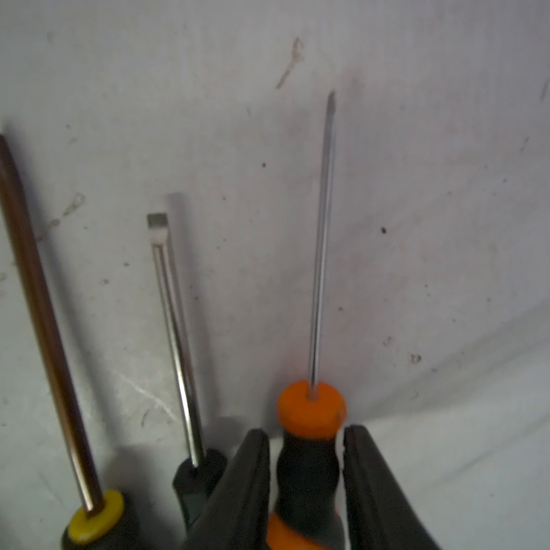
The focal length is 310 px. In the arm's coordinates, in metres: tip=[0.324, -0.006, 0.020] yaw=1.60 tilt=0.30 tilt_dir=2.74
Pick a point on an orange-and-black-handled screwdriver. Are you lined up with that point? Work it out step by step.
Orange-and-black-handled screwdriver: at (308, 419)
Spot straight below the gripper: (307, 446)
Offset right in the picture ~ -0.001 m
Offset up in the picture ~ 0.013 m
Picture right, in the arm's axes = (cos(yaw), sin(yaw)) = (cos(1.60), sin(1.60)) = (-0.029, 1.000)
Picture up, in the arm's axes = (-sin(yaw), cos(yaw)) = (-1.000, -0.029)
Move = offset right * picture right + offset up * picture up = -0.001 * (-0.029, 1.000) + 0.013 * (-1.000, -0.029) = (-0.013, -0.001) m
Target = tip + move = (0.324, -0.006) + (-0.013, -0.001) = (0.311, -0.007) m
Distance to move = sqrt((-0.013)**2 + (-0.001)**2) = 0.013 m
Lined up (within 0.02 m)? 0.013 < 0.02, so yes
